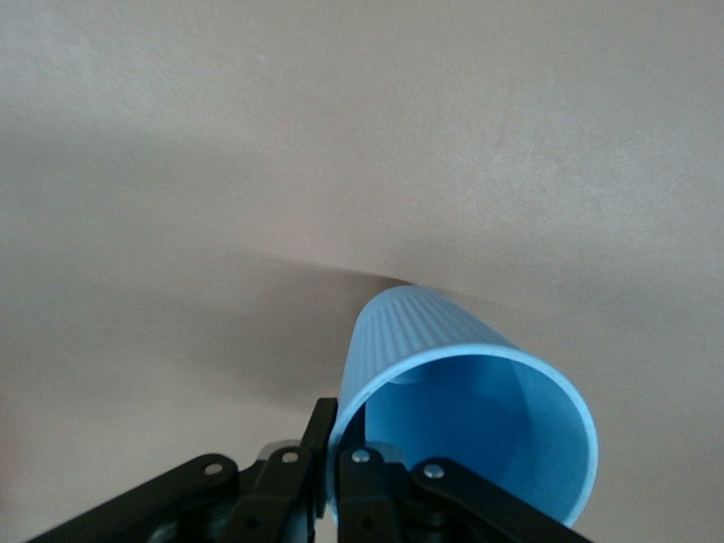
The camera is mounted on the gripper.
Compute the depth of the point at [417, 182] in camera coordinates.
About 222 millimetres from the camera.
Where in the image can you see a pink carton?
I don't see the pink carton anywhere in the frame.
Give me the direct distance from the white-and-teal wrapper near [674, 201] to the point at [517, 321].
The camera can't see the white-and-teal wrapper from here.
